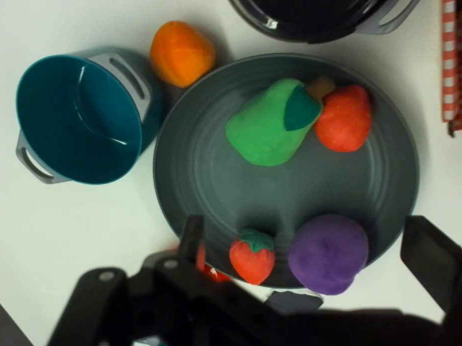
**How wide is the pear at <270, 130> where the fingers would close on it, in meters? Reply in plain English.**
The true width of the pear at <270, 130> is 0.074 meters.

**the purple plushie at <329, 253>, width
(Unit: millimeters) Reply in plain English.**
To fit around the purple plushie at <329, 253>, the fingers should spread 67 millimeters.

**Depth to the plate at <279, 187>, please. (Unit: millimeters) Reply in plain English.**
The plate at <279, 187> has a depth from the camera of 391 millimeters.

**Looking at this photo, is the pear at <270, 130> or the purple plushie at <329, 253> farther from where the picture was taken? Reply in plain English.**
For the pear at <270, 130> versus the purple plushie at <329, 253>, the deeper object is the purple plushie.

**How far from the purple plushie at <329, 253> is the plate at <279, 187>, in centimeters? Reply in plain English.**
Measured in 3D, the distance from the plate at <279, 187> to the purple plushie at <329, 253> is 8.7 centimeters.

